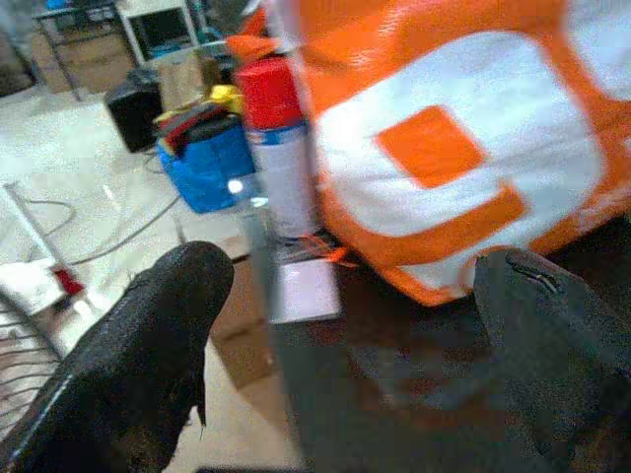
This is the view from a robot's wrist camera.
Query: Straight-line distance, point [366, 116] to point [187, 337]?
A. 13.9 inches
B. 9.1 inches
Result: B.
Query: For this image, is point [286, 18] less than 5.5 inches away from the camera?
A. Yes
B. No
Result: B.
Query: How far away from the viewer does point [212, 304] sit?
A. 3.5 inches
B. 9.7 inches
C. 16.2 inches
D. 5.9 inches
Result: A.
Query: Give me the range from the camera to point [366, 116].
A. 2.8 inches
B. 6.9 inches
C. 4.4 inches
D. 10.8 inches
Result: D.
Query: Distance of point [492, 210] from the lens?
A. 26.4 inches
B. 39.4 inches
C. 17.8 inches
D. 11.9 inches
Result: D.
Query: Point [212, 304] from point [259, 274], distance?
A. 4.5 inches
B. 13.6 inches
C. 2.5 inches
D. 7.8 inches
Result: B.
